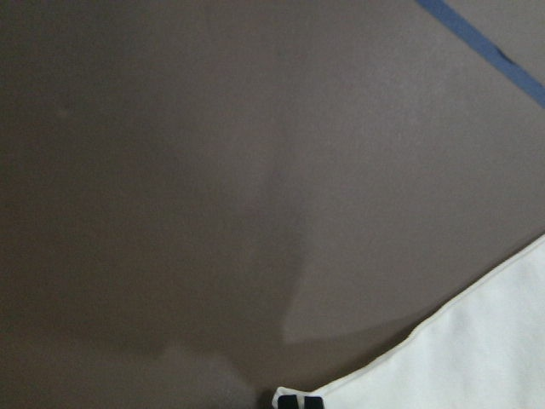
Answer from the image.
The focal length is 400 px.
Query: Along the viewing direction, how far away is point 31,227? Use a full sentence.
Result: Point 31,227 has a depth from the camera of 146 mm.
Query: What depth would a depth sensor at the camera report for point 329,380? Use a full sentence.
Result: The picture puts point 329,380 at a depth of 174 mm.
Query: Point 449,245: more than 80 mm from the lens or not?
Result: yes
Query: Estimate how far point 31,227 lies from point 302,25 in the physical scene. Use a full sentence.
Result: The segment joining point 302,25 and point 31,227 has a length of 135 mm.
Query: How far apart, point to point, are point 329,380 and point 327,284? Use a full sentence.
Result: Going straight from point 329,380 to point 327,284 covers 42 mm.
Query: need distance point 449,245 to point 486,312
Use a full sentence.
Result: The 3D distance between point 449,245 and point 486,312 comes to 40 mm.
